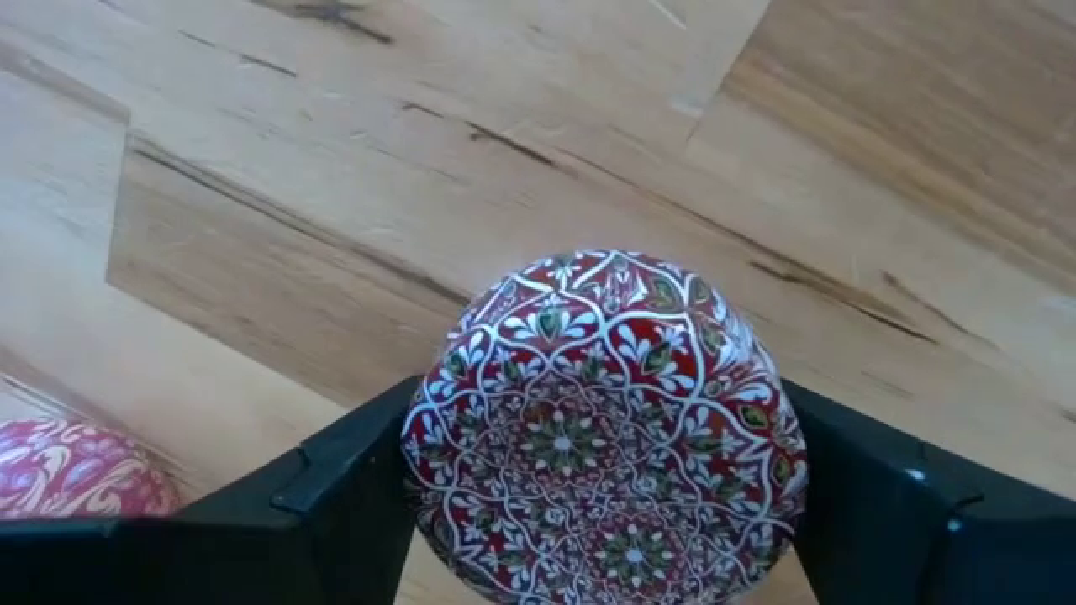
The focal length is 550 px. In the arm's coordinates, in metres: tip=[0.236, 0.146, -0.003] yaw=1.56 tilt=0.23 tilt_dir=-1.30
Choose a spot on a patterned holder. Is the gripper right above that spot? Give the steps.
Patterned holder: at (607, 427)
Going straight down, the gripper lands at: (601, 397)
Offset right in the picture ~ 0.004 m
Offset up in the picture ~ 0.014 m (measured parallel to the ground, though from here the point appears below the landing spot)
Picture right, in the arm's axes = (cos(yaw), sin(yaw)) = (cos(1.56), sin(1.56)) = (0.011, 1.000)
Picture up, in the arm's axes = (-sin(yaw), cos(yaw)) = (-1.000, 0.011)
Move = offset right * picture right + offset up * picture up = 0.004 * (0.011, 1.000) + 0.014 * (-1.000, 0.011) = (-0.014, 0.004) m
New position = tip + move = (0.236, 0.146) + (-0.014, 0.004) = (0.222, 0.150) m
Distance to move = sqrt((-0.014)**2 + 0.004**2) = 0.015 m
Lined up (within 0.02 m)? 0.015 < 0.02, so yes
